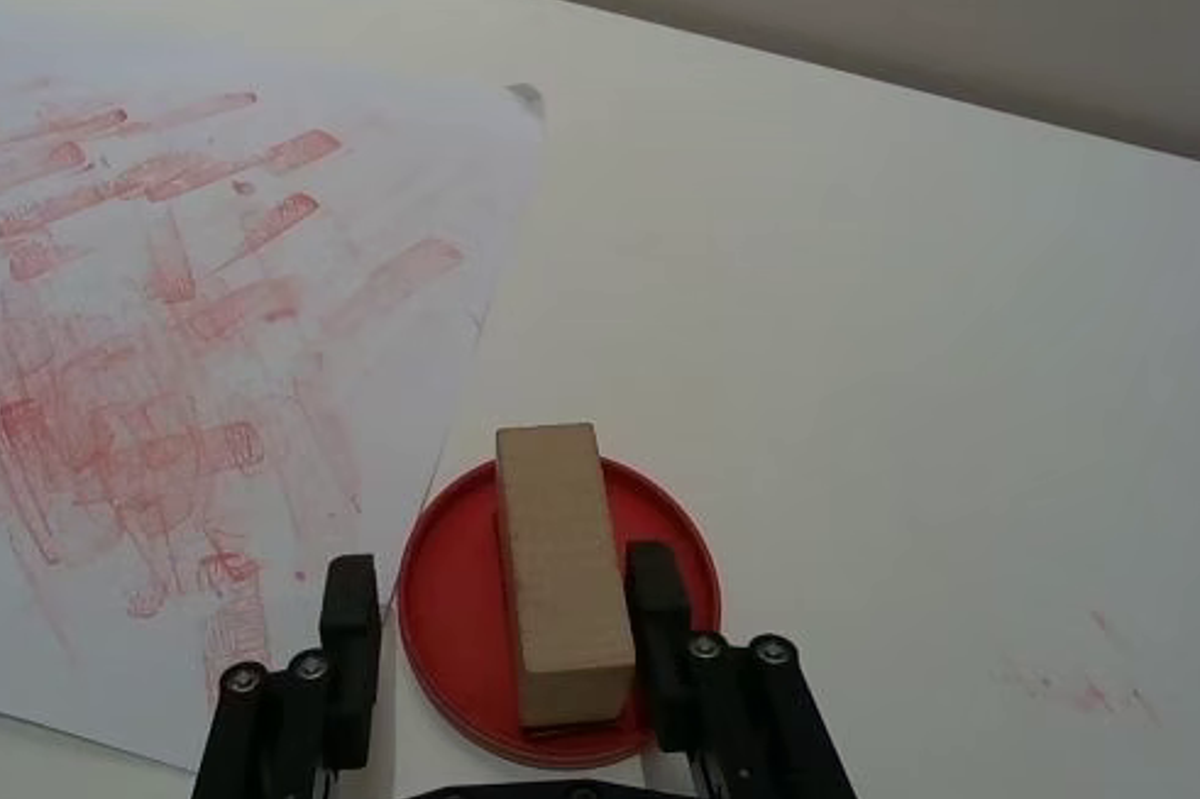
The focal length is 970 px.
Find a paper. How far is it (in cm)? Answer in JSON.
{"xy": [64, 313], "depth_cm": 24.6}
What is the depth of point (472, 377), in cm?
23.5
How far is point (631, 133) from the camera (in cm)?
27.7
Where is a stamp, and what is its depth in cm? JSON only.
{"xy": [560, 570], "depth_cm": 16.5}
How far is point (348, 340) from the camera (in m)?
0.242
